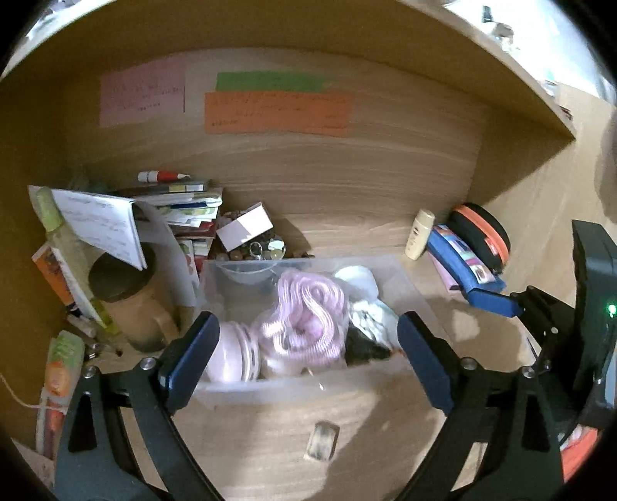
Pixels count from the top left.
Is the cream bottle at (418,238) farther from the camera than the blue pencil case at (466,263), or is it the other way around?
cream bottle
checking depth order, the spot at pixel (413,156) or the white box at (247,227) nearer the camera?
white box at (247,227)
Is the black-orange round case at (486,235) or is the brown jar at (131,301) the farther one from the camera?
black-orange round case
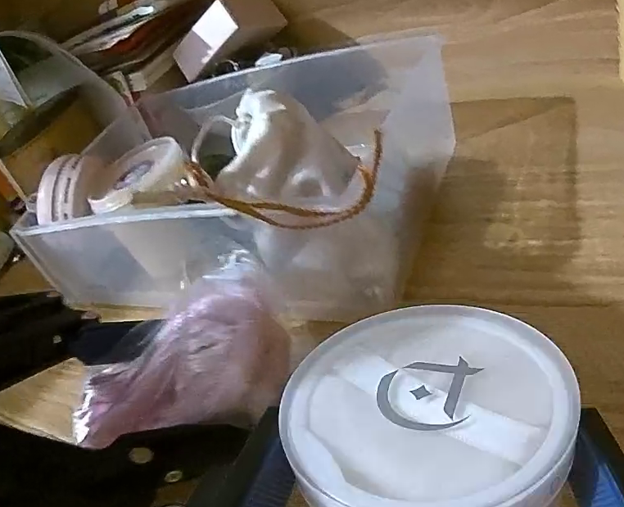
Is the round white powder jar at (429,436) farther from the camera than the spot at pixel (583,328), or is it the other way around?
spot at pixel (583,328)
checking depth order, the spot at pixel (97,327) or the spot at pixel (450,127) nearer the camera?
spot at pixel (97,327)
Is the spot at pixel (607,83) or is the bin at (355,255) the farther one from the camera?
spot at pixel (607,83)
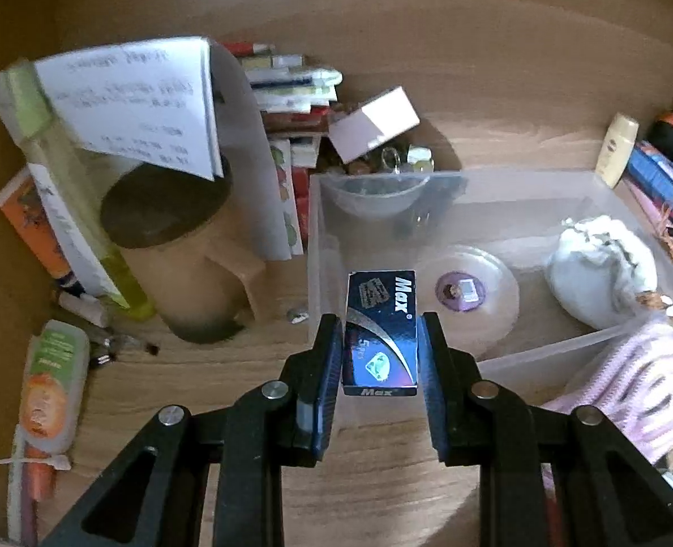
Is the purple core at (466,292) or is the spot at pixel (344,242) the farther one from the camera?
spot at pixel (344,242)
